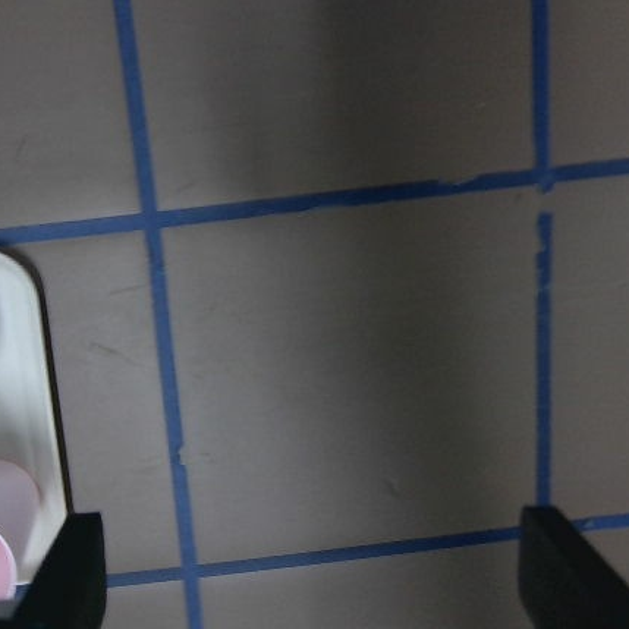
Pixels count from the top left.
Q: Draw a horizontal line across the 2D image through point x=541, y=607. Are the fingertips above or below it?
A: Above.
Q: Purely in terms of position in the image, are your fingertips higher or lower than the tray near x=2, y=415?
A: Lower.
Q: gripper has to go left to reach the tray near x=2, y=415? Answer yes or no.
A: Yes.
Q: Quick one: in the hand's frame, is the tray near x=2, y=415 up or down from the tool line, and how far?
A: Down 0.059 m.
